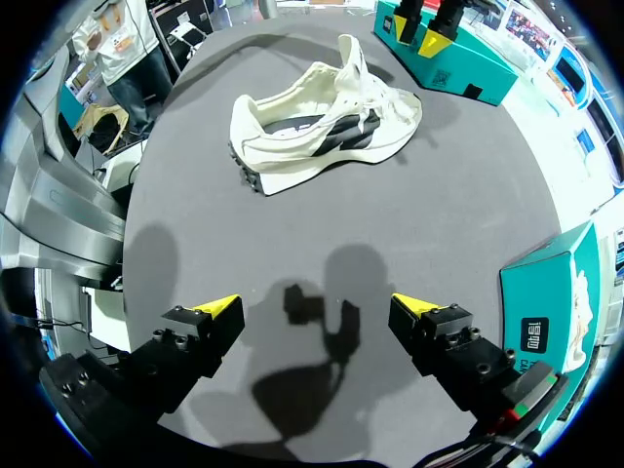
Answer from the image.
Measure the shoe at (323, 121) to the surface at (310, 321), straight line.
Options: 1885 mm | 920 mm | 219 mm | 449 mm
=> 219 mm
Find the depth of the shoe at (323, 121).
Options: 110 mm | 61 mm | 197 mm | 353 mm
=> 197 mm
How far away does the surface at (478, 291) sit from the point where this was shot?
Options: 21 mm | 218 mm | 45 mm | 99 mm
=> 218 mm
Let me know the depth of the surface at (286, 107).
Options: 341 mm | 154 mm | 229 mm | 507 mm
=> 229 mm
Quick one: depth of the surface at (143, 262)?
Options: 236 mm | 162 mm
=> 236 mm
